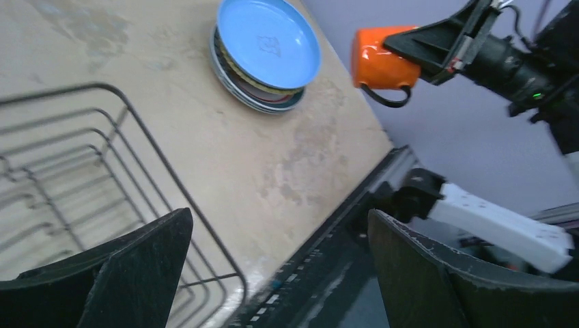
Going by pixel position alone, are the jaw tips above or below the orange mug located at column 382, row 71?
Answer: Below.
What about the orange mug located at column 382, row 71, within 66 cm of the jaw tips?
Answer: Yes.
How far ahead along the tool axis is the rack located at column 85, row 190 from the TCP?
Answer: 11.7 cm.
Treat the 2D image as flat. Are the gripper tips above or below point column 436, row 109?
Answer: Below.
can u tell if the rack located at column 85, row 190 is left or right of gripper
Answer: Left.
